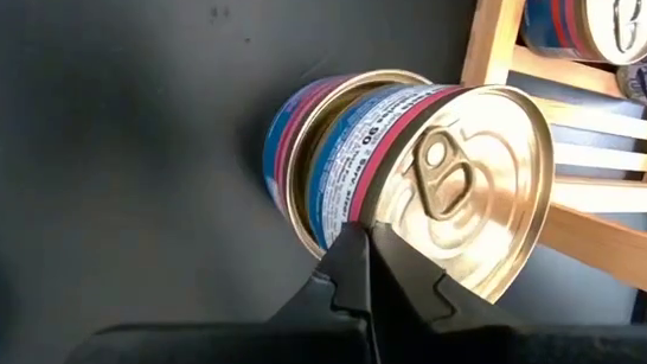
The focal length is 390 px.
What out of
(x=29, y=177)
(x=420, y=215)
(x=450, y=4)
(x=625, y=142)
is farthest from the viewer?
(x=625, y=142)

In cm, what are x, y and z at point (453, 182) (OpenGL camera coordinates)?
(4.1, 0.0, -12.2)

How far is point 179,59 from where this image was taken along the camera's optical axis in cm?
15.4

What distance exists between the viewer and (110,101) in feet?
0.485

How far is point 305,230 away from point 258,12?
94mm

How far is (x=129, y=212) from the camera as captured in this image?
161mm

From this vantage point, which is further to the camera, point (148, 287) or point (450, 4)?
point (450, 4)

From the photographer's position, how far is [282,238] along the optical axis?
196 mm

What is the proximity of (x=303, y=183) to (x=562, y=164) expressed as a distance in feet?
0.741

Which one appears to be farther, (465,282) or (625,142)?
(625,142)

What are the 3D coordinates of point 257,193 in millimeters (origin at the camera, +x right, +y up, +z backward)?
(-31, -6, -184)

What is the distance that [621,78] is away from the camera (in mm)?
272

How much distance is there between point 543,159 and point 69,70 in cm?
17.3

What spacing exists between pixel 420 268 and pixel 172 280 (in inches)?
5.40

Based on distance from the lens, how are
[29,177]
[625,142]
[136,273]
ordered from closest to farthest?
[29,177], [136,273], [625,142]

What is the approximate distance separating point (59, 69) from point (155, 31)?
36mm

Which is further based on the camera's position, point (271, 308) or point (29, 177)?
point (271, 308)

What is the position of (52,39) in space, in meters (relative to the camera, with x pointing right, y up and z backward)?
(-0.096, 0.050, -0.135)

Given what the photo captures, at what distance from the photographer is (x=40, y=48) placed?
134 mm

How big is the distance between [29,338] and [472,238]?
179 mm

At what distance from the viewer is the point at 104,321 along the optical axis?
0.553 ft

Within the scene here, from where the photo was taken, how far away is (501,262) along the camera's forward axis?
0.136 m

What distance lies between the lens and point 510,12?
0.654 ft
